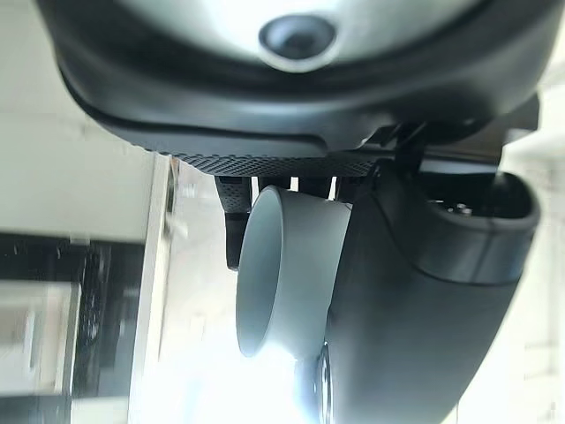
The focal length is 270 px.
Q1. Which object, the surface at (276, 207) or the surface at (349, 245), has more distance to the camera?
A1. surface at (276, 207)

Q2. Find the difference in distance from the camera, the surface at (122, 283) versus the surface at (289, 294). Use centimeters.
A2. 84.0

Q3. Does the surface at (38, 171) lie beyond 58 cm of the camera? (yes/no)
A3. yes

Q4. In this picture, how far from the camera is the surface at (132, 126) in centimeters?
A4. 6.1

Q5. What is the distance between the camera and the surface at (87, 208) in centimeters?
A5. 90.2

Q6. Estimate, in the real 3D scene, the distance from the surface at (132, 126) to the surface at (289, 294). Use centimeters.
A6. 6.6

